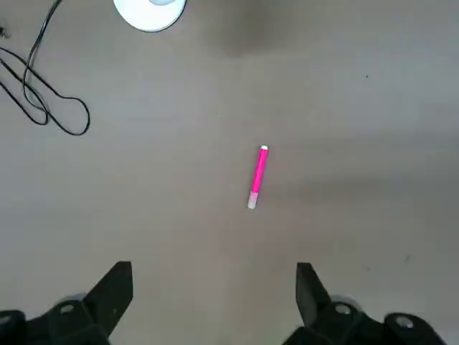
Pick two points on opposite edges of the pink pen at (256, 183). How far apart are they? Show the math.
Actual span ≈ 13.3 cm
Edge pixels: (251, 208), (265, 145)
Apparent span = √((265 - 251)² + (208 - 145)²) = 65 px
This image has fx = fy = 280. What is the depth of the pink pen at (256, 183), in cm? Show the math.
Depth = focal length × actual span / apparent span = 280 × 13.3 / 65 = 57.3 cm
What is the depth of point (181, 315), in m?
0.645
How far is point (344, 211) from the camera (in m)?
0.583
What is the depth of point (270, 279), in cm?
61.8
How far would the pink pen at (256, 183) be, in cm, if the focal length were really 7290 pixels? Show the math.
Depth = focal length × actual span / apparent span = 7290 × 13.3 / 65 = 1491.6 cm
